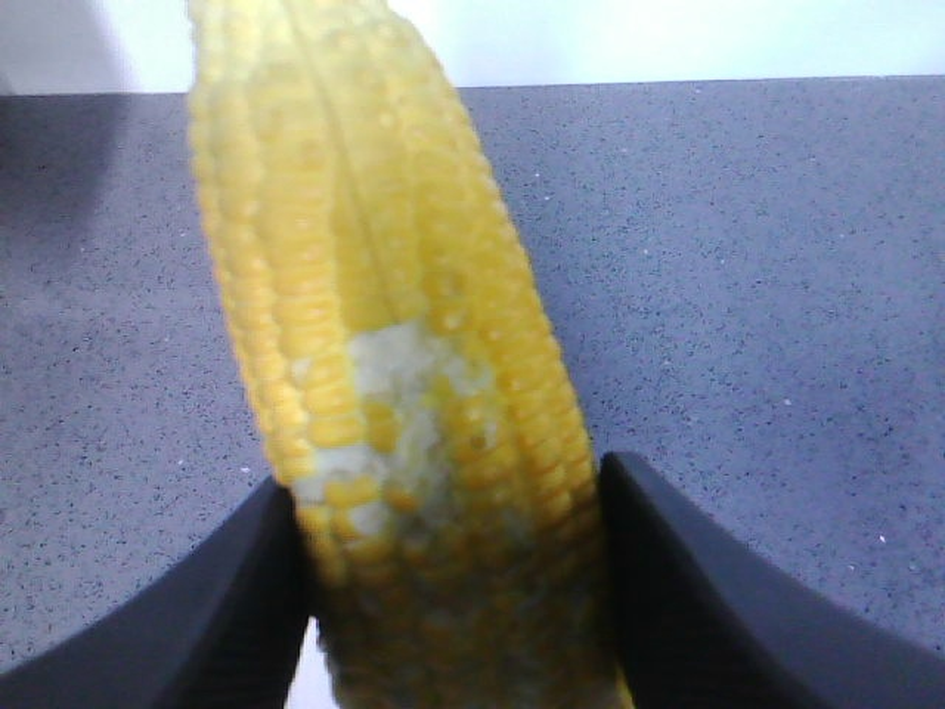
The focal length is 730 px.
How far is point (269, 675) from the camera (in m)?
0.092
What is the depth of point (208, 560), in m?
0.088
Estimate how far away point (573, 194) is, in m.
0.510
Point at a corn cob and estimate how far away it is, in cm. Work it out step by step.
Pixel: (408, 387)
Edge pixels: (249, 400), (544, 314)
Size in the image = √((544 - 249)² + (400 - 314)²) = 307 px
Actual size ≈ 4.2 cm
Distance from the camera = focal length · actual size / size in the image = 730 · 4.2 / 307 = 10.0 cm
